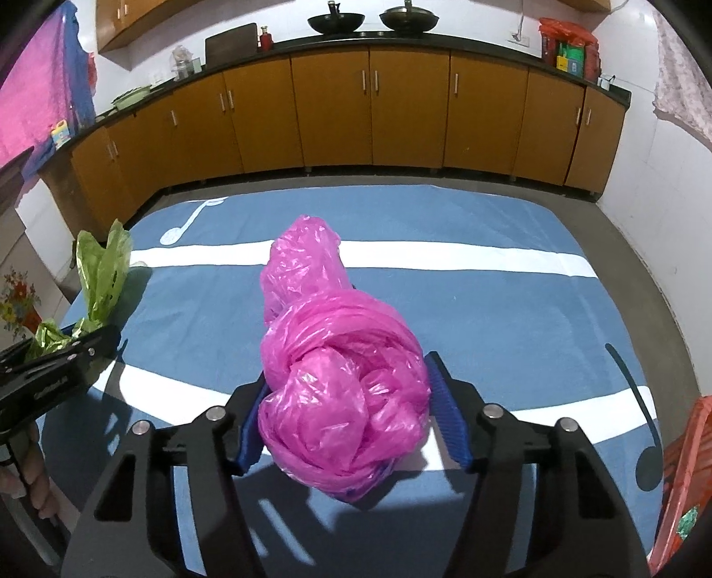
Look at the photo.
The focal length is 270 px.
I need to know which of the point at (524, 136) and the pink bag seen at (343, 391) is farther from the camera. The point at (524, 136).
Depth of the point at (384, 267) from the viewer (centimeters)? 19.1 cm.
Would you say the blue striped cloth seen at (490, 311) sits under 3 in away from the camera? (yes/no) No.
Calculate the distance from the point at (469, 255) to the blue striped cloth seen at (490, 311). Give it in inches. 2.1 in.
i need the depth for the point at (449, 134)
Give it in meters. 1.166 m.
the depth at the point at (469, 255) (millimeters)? 195 mm.
